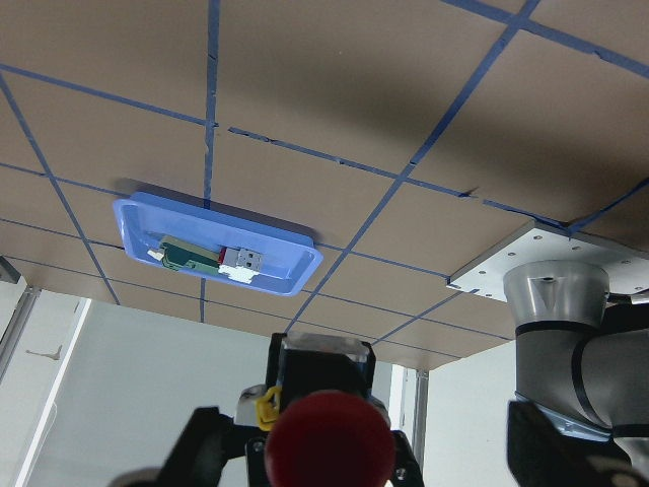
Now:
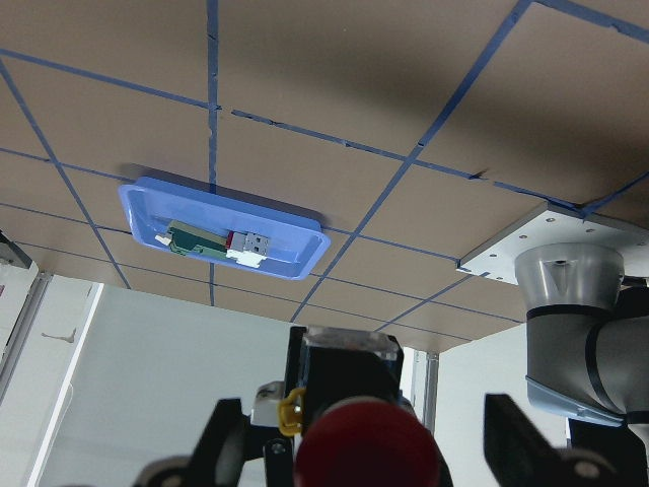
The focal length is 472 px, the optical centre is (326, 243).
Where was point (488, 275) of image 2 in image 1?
[477, 292]
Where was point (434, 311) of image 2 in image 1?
[424, 328]
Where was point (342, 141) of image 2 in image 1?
[336, 159]
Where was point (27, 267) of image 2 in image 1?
[16, 282]
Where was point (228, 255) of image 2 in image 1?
[220, 270]
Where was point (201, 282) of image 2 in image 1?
[192, 298]
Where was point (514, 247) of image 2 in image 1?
[503, 264]
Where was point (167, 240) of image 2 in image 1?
[160, 256]
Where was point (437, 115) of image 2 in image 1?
[428, 134]
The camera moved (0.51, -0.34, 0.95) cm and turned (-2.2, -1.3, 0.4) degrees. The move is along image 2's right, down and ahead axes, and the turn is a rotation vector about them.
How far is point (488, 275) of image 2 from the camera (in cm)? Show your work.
In image 1: (477, 292)
Lens distortion: small
Without the rotation = (477, 292) rotated by (2.2, 1.3, -0.4) degrees = (489, 273)
Shift in y = 273 - 275 = -2 px, too small to triangulate
Depth by eye ≈ 83.0 cm
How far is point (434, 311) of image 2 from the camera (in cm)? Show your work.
In image 1: (424, 328)
Lens distortion: small
Without the rotation = (424, 328) rotated by (2.2, 1.3, -0.4) degrees = (435, 309)
Shift in y = 309 - 311 = -2 px, too small to triangulate
Depth by eye ≈ 111.8 cm
